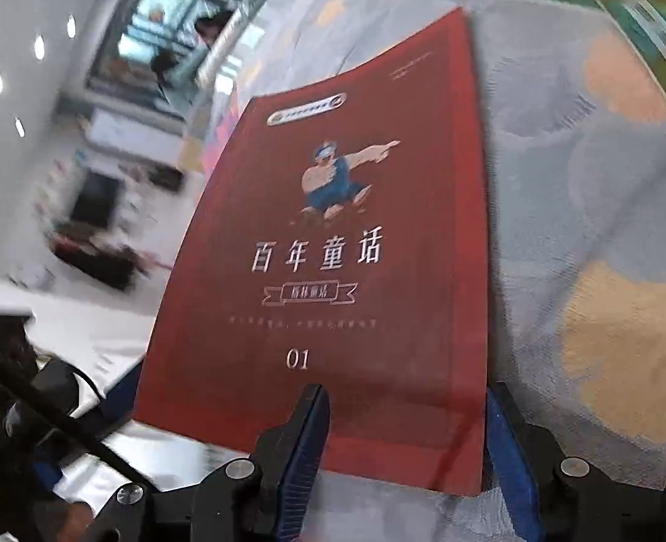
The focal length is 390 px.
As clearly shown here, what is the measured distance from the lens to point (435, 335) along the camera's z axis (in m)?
0.122

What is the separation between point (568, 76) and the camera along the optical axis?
103 mm

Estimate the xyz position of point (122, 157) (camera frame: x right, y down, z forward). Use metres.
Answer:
(-2.326, -1.236, 3.634)

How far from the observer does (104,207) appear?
3.490m

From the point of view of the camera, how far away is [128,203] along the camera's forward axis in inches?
143.22

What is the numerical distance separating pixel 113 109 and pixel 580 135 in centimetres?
463.0

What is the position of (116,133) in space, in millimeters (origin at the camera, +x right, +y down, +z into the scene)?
(-2432, -1512, 3577)

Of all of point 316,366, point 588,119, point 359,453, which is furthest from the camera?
point 316,366

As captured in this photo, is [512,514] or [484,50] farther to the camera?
[484,50]

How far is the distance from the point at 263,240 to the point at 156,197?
4148 mm

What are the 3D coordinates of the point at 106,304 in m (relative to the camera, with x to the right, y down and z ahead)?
(-2.082, 0.264, 3.073)

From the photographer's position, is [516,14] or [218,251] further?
[218,251]

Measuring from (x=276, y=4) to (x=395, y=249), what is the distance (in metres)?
0.637

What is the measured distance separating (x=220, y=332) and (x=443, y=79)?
155 millimetres

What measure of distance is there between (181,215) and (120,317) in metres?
1.331

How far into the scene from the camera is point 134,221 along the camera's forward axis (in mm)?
3647

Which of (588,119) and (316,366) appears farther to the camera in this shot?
(316,366)

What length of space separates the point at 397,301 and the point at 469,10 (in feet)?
0.494

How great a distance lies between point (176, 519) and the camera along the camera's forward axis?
0.064 metres

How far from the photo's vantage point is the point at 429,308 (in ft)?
0.417

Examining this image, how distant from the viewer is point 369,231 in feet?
0.513

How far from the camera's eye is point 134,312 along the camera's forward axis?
321.1 cm

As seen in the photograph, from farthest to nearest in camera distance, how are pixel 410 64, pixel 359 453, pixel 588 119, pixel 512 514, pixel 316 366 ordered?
pixel 410 64 → pixel 316 366 → pixel 359 453 → pixel 588 119 → pixel 512 514
